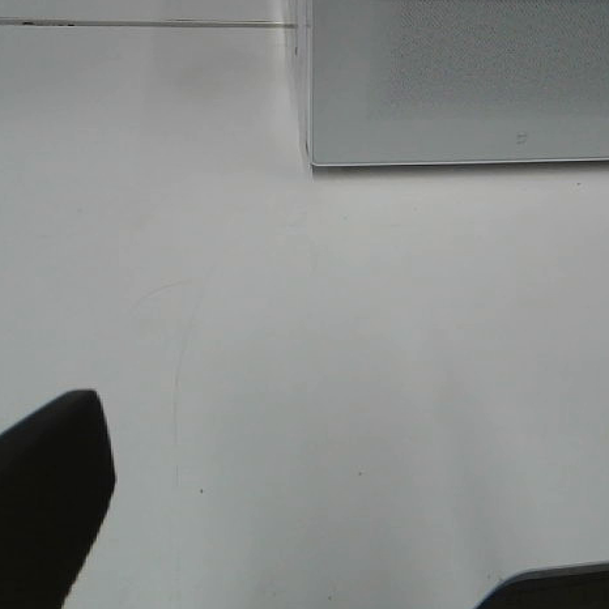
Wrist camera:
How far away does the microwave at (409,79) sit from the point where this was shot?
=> Its depth is about 47.0 cm.
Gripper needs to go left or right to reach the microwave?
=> Right!
